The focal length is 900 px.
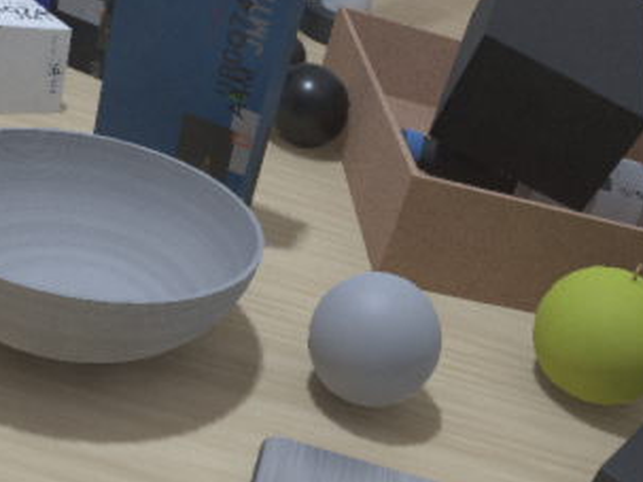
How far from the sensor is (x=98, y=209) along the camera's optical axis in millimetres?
501

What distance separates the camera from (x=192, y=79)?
0.531m

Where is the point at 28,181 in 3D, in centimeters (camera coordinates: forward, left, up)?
(48.6, 15.3, 3.0)

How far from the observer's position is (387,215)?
580 mm

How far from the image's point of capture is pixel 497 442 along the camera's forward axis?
1.498 feet

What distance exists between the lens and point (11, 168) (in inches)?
18.84

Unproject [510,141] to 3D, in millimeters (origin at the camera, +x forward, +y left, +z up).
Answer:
(631, -131, 69)

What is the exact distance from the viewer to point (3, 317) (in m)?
0.366

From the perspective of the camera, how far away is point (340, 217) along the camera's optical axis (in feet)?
2.122

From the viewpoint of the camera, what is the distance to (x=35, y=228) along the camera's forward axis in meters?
0.485

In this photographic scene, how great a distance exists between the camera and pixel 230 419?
0.414 meters
